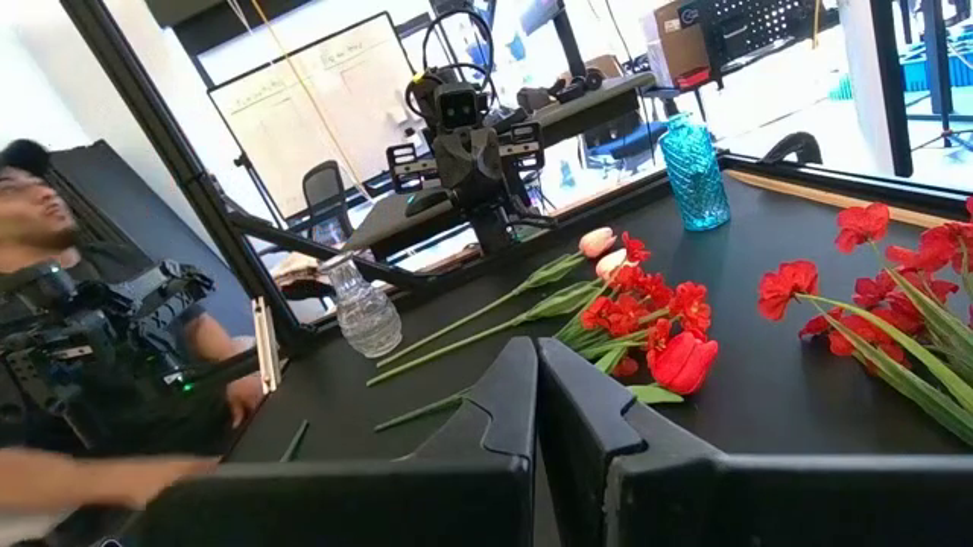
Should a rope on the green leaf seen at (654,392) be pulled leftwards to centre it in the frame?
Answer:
Yes
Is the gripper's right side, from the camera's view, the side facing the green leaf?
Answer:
Yes
